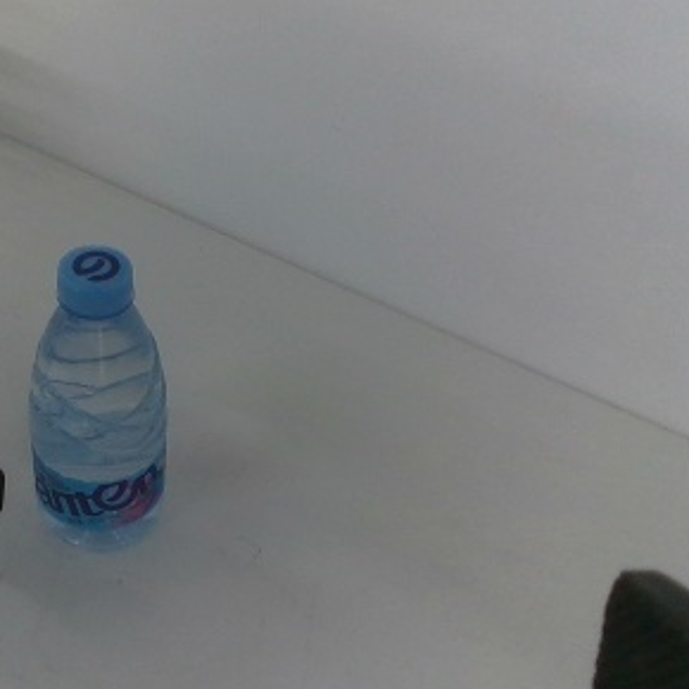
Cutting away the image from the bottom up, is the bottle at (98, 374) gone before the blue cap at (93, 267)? yes
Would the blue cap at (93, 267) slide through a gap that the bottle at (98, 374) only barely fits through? yes
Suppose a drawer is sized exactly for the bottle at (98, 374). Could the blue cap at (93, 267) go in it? yes
